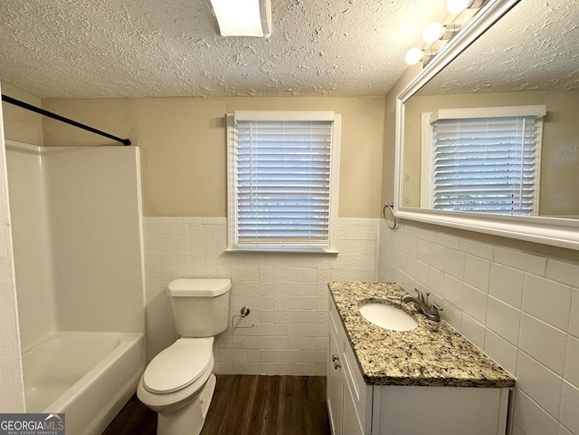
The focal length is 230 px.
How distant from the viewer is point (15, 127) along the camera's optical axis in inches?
61.0

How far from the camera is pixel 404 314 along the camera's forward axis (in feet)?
3.86

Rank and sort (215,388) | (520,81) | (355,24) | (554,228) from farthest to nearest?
(215,388), (355,24), (520,81), (554,228)

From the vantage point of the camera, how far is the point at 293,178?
172cm

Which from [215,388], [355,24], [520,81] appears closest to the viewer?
[520,81]

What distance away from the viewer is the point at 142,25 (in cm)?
103

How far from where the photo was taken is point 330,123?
66.2 inches

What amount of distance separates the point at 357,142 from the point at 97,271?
2245 mm

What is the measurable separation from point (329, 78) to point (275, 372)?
2.20 m

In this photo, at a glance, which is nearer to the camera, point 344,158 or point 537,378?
point 537,378

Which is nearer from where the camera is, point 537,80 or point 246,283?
point 537,80

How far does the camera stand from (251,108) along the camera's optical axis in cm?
169

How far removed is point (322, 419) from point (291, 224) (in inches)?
50.8

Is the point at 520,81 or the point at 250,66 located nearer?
the point at 520,81

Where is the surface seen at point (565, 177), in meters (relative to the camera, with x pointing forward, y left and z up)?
(0.58, -0.72, 0.10)

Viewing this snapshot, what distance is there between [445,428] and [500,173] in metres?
0.84

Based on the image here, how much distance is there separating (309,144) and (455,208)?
3.46 feet

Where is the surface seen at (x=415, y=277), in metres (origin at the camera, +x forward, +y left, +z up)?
(1.26, -0.71, -0.34)

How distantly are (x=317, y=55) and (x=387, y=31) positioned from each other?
36 cm

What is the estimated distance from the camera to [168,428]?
127 centimetres

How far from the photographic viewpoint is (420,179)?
1.21 meters

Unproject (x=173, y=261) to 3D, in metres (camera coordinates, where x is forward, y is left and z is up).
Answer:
(1.77, 0.91, -0.34)

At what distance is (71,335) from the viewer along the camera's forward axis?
69.6 inches
